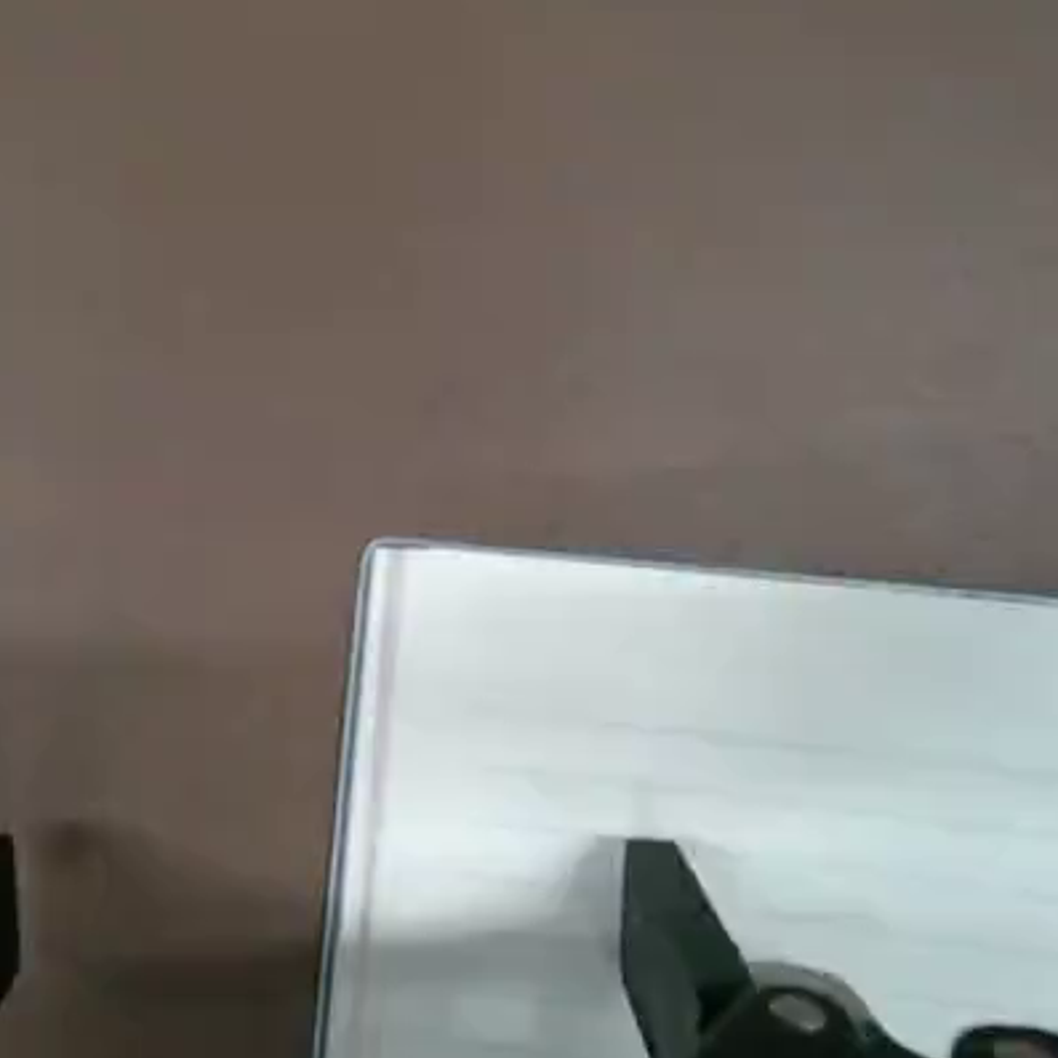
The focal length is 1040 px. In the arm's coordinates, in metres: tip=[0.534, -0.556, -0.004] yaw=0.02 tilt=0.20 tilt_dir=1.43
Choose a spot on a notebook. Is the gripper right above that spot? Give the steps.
Notebook: pixel (942, 798)
Where the gripper would land: (325, 853)
Offset right in the image ≈ 0.088 m
Offset up in the image ≈ 0.010 m
Image right, in the arm's axes = (cos(yaw), sin(yaw)) = (cos(0.02), sin(0.02)) = (1.000, 0.020)
Image up, in the arm's axes = (-sin(yaw), cos(yaw)) = (-0.020, 1.000)
Move = offset right * image right + offset up * image up = 0.088 * (1.000, 0.020) + 0.010 * (-0.020, 1.000) = (0.088, 0.012) m
New position = tip + move = (0.534, -0.556) + (0.088, 0.012) = (0.622, -0.544) m
Length of the move = sqrt(0.088^2 + 0.012^2) = 0.089 m
Lined up (within 0.02 m)? 0.089 >= 0.02, so no
